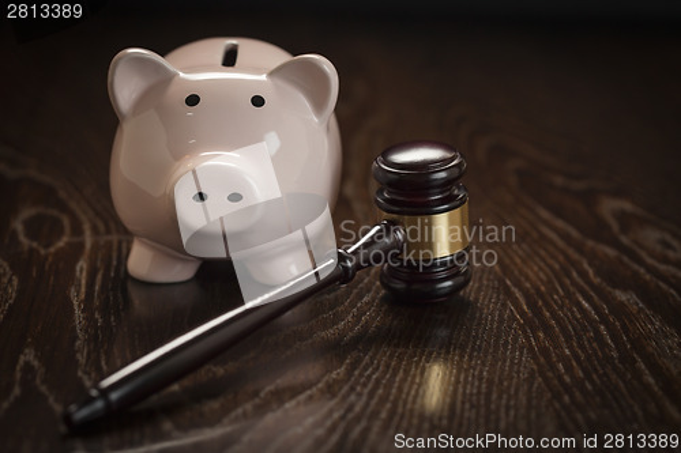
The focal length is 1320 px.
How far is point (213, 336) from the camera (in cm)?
66.1
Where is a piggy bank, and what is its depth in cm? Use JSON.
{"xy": [215, 144], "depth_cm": 73.7}
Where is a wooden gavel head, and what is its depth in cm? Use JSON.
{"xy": [425, 219], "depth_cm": 74.3}
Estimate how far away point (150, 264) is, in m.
0.80
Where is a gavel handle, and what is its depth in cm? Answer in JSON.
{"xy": [221, 335], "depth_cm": 66.5}
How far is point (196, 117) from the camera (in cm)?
74.1
